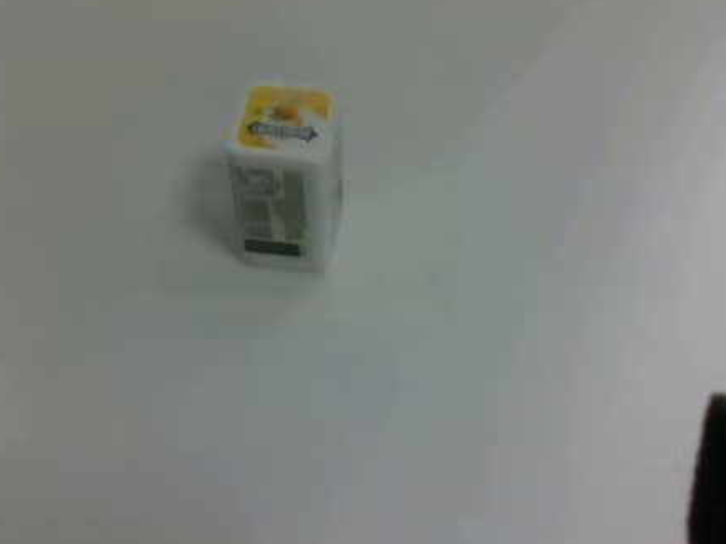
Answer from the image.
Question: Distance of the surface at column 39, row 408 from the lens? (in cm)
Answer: Somewhere near 41.2 centimetres.

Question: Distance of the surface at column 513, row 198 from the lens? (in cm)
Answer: Somewhere near 47.9 centimetres.

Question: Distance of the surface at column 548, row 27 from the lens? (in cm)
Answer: Somewhere near 54.4 centimetres.

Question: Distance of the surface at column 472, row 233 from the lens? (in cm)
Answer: Somewhere near 46.7 centimetres.

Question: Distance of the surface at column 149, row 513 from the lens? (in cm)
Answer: Somewhere near 38.9 centimetres.

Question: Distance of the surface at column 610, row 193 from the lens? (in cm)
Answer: Somewhere near 48.2 centimetres.

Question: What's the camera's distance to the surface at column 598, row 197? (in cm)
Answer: Close to 48.1 centimetres.

